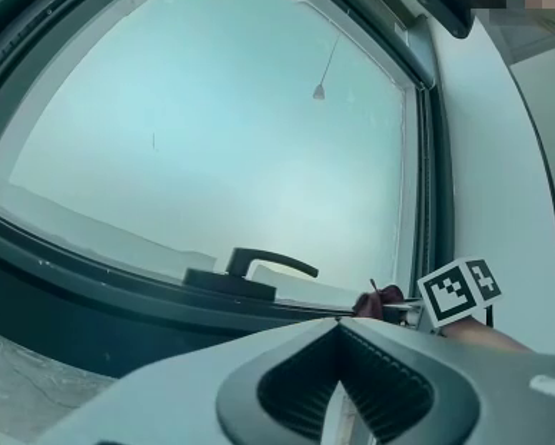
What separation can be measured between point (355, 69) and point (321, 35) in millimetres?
134

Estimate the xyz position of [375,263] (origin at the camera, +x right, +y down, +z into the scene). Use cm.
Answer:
(21.4, 9.5, 44.2)

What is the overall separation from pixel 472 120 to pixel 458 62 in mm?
323

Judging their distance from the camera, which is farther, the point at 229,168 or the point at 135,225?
the point at 229,168

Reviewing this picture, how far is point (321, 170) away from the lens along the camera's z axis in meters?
0.40

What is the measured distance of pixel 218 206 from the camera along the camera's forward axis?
31.1 centimetres

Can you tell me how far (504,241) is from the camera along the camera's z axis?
316mm

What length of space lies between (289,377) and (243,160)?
1.014 feet

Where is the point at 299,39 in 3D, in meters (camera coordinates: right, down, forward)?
(0.030, -0.432, 0.420)

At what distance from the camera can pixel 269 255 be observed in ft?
0.97

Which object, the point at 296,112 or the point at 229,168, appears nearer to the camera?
the point at 229,168

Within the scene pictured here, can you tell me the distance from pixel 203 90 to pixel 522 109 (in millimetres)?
761

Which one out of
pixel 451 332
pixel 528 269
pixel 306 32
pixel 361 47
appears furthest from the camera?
pixel 361 47

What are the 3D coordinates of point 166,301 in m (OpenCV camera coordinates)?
(-0.112, 0.077, 0.209)

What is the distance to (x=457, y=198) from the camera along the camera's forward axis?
447 millimetres

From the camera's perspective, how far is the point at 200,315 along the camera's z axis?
216 millimetres

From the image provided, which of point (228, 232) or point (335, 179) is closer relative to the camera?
point (228, 232)

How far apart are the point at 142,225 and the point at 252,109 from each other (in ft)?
0.81

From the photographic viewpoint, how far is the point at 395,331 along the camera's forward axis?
83mm

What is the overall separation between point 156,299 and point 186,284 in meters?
0.05

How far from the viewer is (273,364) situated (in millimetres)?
71

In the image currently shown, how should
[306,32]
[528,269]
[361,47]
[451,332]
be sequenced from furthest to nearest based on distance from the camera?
1. [361,47]
2. [306,32]
3. [528,269]
4. [451,332]

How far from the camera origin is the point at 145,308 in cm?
19.2
